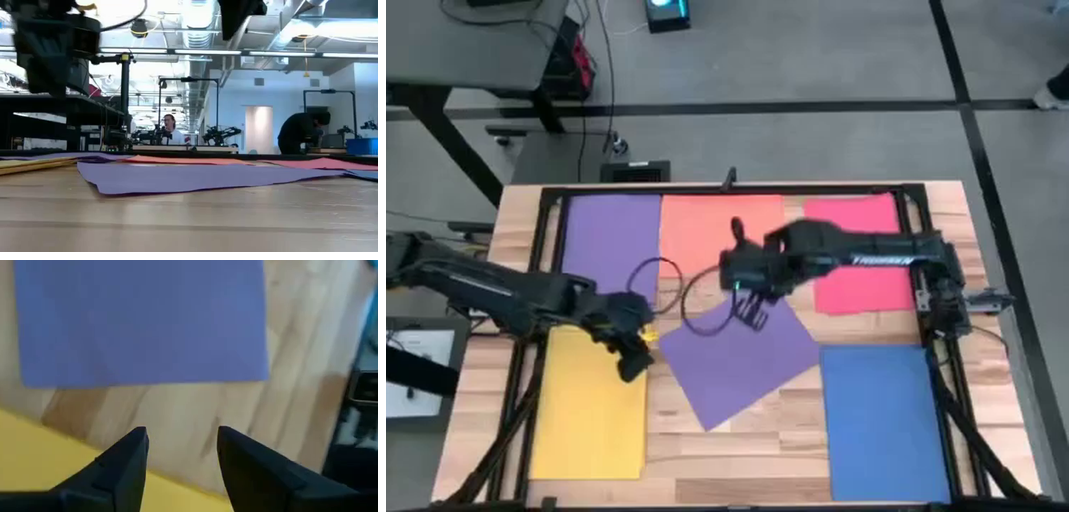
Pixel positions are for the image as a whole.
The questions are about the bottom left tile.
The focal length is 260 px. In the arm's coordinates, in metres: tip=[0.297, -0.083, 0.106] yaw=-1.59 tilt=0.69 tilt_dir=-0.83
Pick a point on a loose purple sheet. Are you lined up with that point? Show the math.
Loose purple sheet: at (142, 312)
Going straight down, the gripper lands at: (106, 433)
Offset right in the picture ~ 0.023 m
Offset up in the picture ~ 0.093 m
Picture right, in the arm's axes = (cos(yaw), sin(yaw)) = (cos(-1.59), sin(-1.59)) = (-0.019, -1.000)
Picture up, in the arm's axes = (-sin(yaw), cos(yaw)) = (1.000, -0.019)
Move = offset right * picture right + offset up * picture up = 0.023 * (-0.019, -1.000) + 0.093 * (1.000, -0.019) = (0.093, -0.025) m
Goal = tip + move = (0.297, -0.083) + (0.093, -0.025) = (0.390, -0.108) m
Distance to move = sqrt(0.093**2 + (-0.025)**2) = 0.096 m
Lined up (within 0.02 m)? 0.096 >= 0.02, so no
